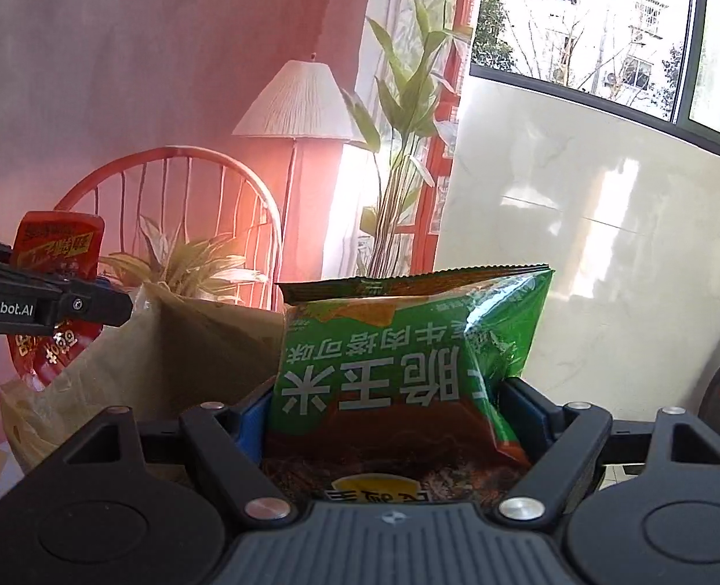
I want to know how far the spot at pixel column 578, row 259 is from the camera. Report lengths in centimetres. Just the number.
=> 111.6
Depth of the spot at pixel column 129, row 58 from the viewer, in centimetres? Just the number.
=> 38.2
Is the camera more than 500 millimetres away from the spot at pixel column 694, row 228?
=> Yep.
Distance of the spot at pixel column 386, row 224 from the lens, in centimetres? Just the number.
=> 89.9
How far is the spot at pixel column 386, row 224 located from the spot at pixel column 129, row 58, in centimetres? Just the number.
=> 61.8
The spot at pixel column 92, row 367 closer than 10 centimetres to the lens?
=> Nope.
